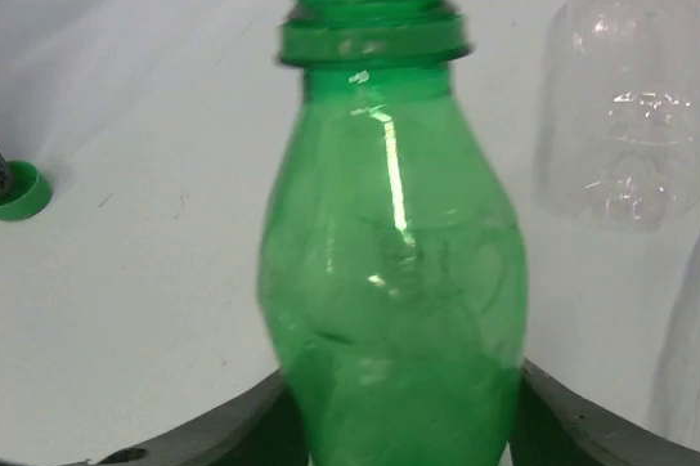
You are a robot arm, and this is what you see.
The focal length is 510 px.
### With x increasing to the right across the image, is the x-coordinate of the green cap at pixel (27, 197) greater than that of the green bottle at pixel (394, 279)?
No

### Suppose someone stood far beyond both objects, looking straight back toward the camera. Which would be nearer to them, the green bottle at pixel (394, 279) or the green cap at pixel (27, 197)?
The green cap

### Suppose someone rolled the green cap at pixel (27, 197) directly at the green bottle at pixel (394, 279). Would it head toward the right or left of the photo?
Right

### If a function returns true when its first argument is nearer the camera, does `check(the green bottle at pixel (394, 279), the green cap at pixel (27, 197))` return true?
Yes

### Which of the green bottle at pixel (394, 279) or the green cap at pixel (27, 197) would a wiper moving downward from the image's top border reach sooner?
The green cap

